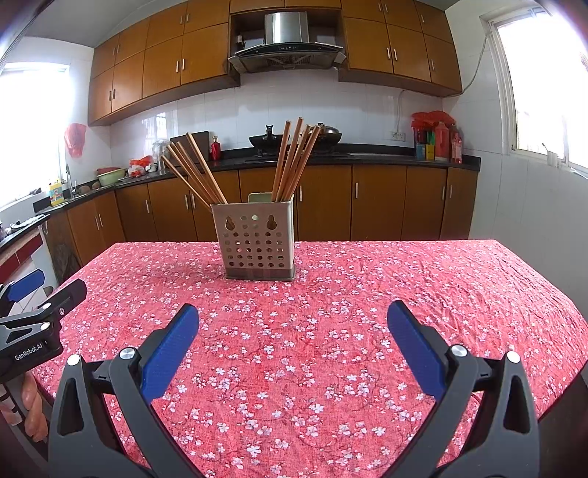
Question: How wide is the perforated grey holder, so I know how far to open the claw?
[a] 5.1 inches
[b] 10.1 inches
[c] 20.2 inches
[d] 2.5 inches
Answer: a

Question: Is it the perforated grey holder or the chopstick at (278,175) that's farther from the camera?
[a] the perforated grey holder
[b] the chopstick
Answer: a

